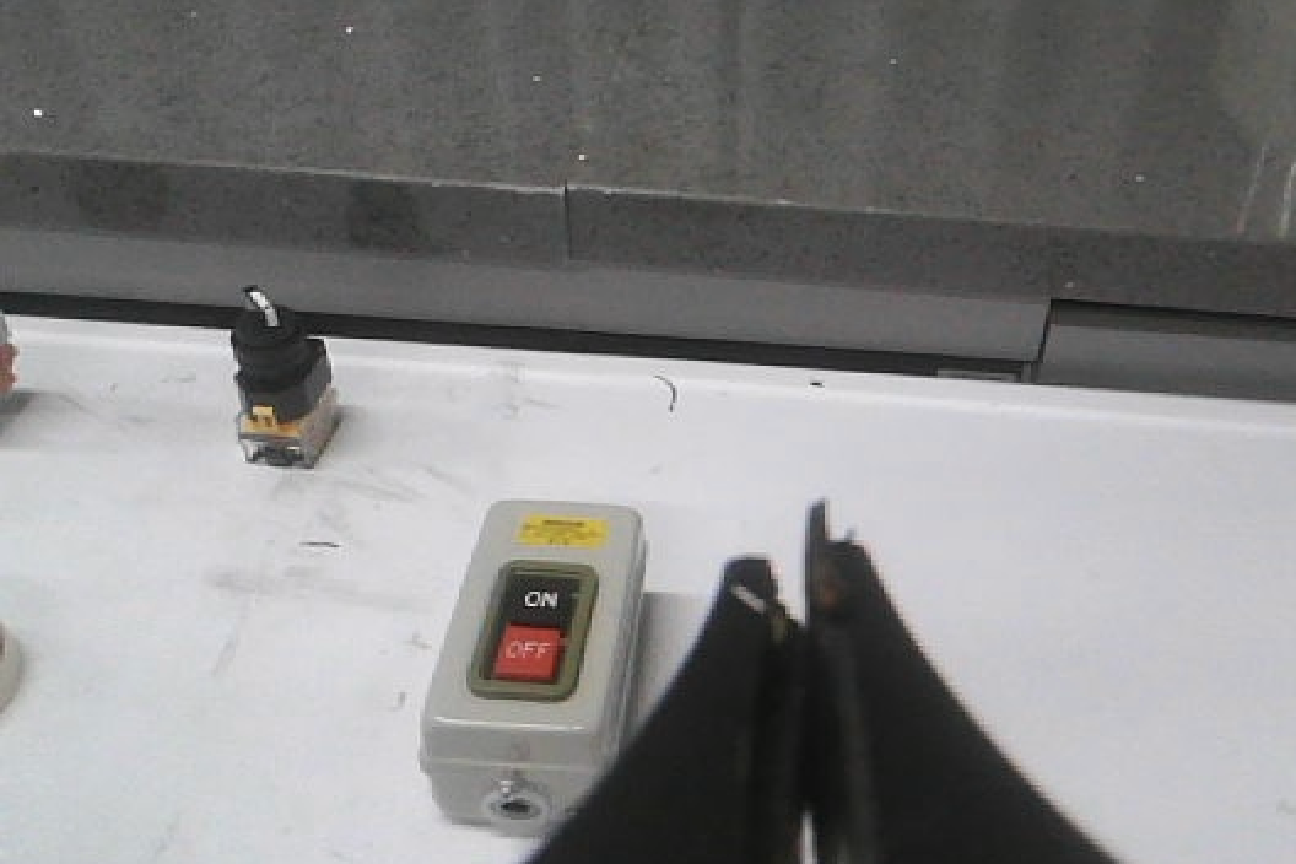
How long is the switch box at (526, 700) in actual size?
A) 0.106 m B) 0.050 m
A) 0.106 m

